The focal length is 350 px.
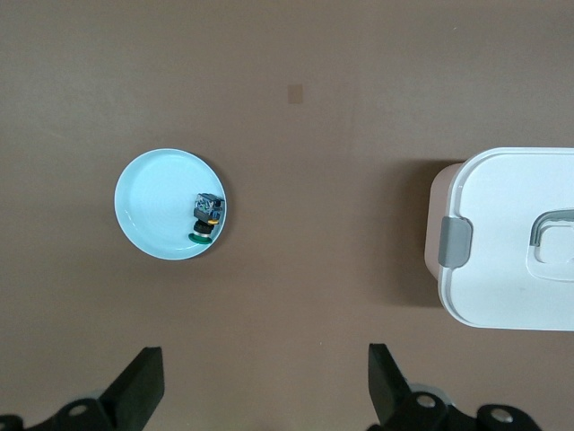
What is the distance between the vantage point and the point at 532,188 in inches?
16.51

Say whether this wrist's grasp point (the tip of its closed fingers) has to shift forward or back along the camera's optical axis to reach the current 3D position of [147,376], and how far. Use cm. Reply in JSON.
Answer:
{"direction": "back", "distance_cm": 3.0}

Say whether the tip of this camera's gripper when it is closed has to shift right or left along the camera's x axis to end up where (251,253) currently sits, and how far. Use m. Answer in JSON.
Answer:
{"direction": "left", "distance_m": 0.055}

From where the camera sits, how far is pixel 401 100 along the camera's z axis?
0.548 metres

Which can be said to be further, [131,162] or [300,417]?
[300,417]

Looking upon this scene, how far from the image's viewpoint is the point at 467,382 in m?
0.637

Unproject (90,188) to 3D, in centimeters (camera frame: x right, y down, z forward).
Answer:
(-33.7, -5.3, 58.3)

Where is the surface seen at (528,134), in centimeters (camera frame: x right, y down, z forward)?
(38.4, -13.7, 55.4)

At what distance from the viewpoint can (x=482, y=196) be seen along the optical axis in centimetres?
42.4

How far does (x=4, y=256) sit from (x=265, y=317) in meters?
0.473

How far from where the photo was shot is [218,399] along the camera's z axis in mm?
653

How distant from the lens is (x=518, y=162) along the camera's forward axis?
1.361 ft

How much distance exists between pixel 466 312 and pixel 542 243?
0.125 m

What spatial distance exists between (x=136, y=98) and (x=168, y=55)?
85 mm

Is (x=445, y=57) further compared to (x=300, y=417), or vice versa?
(x=300, y=417)

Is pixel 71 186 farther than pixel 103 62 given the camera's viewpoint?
Yes

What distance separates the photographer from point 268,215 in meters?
0.586

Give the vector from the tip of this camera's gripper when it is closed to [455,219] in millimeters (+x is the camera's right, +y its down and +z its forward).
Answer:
(216, -62, 267)

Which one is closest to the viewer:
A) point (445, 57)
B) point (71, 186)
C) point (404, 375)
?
point (445, 57)

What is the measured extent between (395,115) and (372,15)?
0.503 ft

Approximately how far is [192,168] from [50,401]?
0.533 m

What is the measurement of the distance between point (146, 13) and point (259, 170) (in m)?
0.294

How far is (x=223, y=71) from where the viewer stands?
54.5cm

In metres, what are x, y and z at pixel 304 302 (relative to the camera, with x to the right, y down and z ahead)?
(0.026, 0.146, 0.614)

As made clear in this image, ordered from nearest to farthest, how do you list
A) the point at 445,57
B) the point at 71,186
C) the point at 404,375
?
the point at 445,57, the point at 71,186, the point at 404,375

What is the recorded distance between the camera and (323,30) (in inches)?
20.91

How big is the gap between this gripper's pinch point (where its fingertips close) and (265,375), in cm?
53.1
